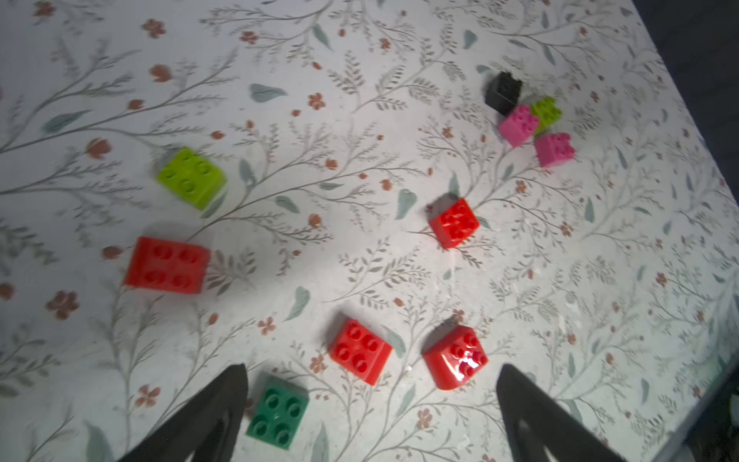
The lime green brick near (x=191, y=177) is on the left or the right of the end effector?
Looks like left.

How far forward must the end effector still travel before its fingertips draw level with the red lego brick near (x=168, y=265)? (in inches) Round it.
3 inches more.

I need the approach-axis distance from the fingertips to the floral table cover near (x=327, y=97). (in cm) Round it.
I'd say 22 centimetres.

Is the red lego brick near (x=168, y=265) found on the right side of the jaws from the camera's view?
Nope.

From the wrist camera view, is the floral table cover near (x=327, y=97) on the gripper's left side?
Yep.

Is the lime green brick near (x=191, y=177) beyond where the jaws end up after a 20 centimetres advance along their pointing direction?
Nope.

